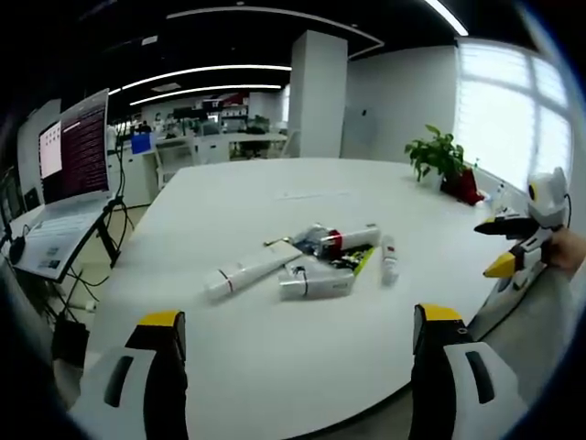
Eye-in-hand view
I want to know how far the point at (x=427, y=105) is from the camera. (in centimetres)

191.6 cm

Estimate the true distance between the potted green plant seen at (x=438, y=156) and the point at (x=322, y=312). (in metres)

0.965 m

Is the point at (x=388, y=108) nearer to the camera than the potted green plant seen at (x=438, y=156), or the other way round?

the potted green plant seen at (x=438, y=156)

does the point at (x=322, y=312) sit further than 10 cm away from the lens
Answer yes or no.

yes

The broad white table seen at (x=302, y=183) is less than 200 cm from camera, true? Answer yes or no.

yes

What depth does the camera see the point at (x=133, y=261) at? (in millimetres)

309 mm

